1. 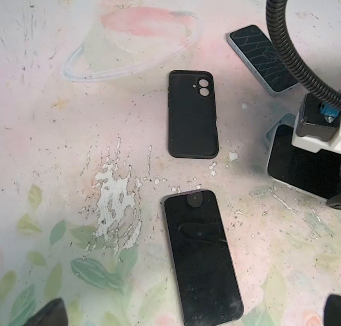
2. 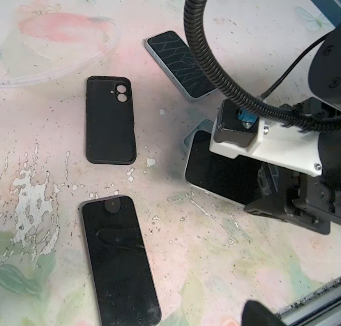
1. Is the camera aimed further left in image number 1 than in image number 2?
Yes.
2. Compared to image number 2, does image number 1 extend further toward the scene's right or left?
Left.
